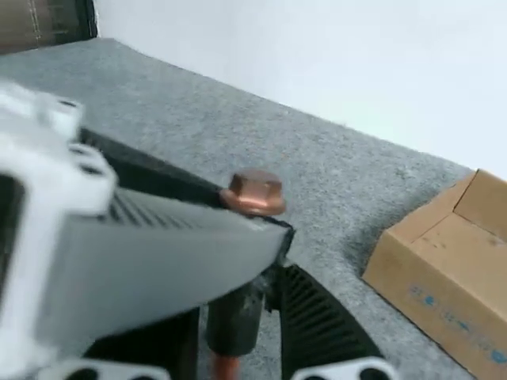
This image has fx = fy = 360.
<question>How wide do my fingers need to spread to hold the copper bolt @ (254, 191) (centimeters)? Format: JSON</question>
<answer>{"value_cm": 2.0}</answer>
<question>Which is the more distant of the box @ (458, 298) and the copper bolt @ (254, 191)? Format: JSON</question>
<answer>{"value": "box"}</answer>
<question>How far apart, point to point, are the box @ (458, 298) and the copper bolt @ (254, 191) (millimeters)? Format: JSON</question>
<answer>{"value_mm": 162}</answer>
